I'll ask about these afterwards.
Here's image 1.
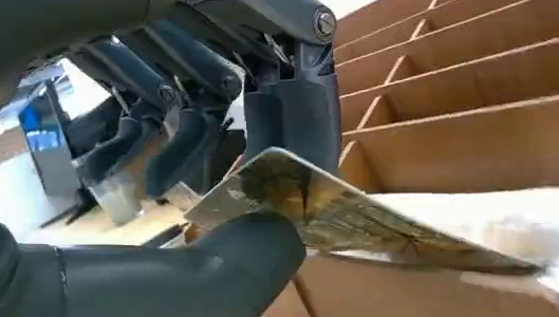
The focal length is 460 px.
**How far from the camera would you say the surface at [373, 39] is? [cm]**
About 25.6 cm from the camera.

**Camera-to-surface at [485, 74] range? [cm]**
Roughly 17.0 cm from the viewpoint.

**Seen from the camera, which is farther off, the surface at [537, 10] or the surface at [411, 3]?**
I think the surface at [411, 3].

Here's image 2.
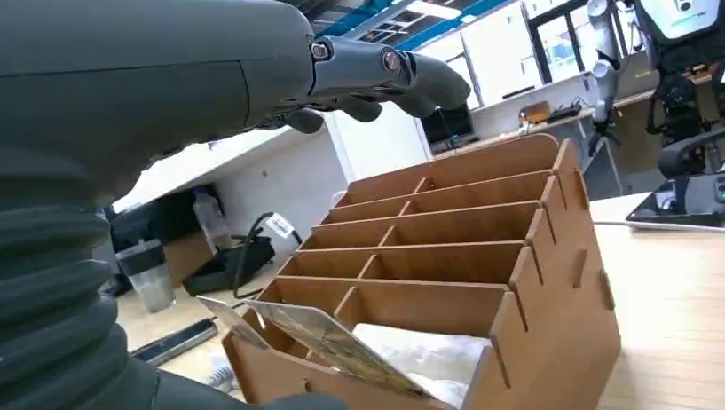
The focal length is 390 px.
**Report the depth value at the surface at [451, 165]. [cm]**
That's 28.2 cm.

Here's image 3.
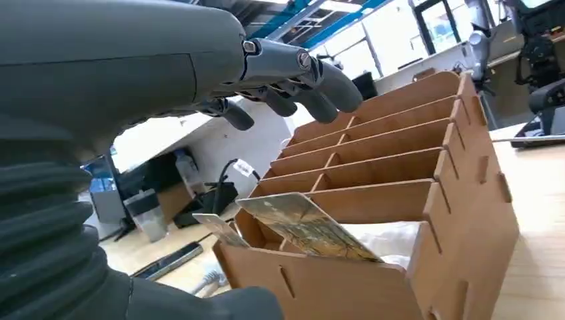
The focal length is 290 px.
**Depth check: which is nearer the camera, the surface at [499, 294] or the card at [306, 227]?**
The closer one is the card at [306, 227].

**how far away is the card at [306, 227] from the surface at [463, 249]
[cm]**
Roughly 9.6 cm in a straight line.

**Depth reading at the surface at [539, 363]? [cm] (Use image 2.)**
Approximately 17.0 cm.

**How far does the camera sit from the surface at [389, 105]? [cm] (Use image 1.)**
I'd estimate 21.0 cm.

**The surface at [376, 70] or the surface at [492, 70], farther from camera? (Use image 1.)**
Farther: the surface at [376, 70]

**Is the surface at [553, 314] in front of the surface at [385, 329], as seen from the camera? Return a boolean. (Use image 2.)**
true

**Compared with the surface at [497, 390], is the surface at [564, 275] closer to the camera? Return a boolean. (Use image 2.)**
false

